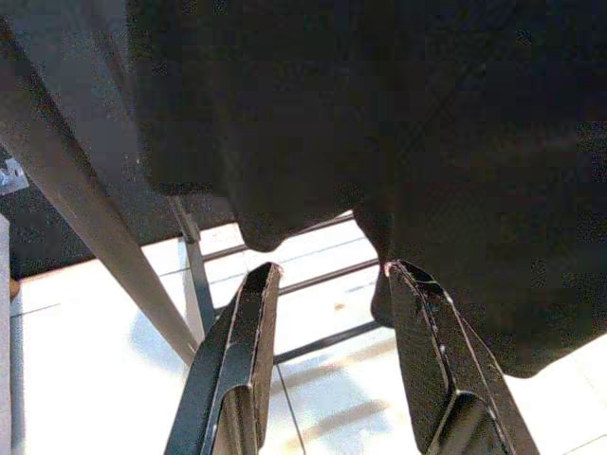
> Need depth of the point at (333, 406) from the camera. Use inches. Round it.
Depth: 27 in.
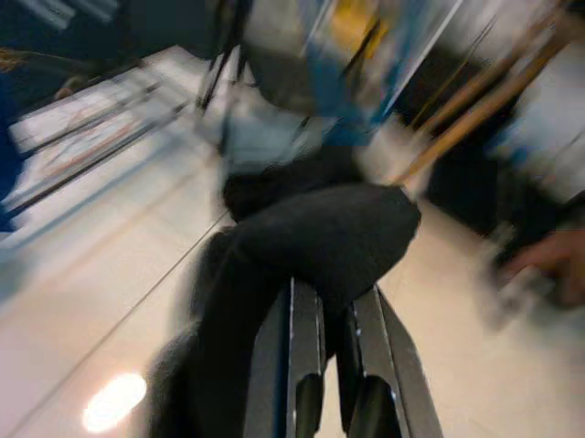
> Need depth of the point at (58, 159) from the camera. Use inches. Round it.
Depth: 40 in.
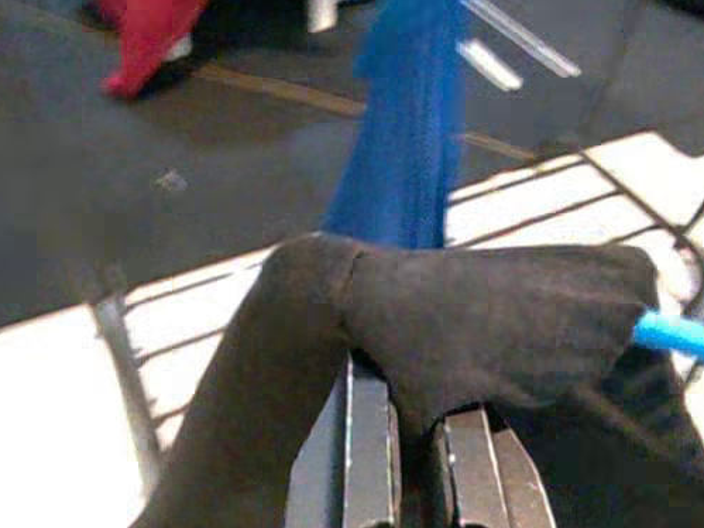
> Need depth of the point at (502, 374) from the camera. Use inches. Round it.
Depth: 3 in.
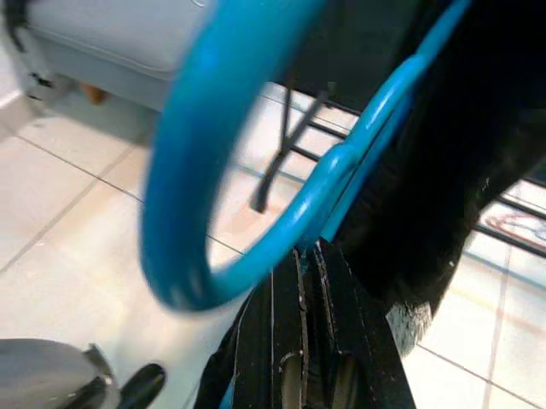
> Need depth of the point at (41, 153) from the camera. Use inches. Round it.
Depth: 42 in.
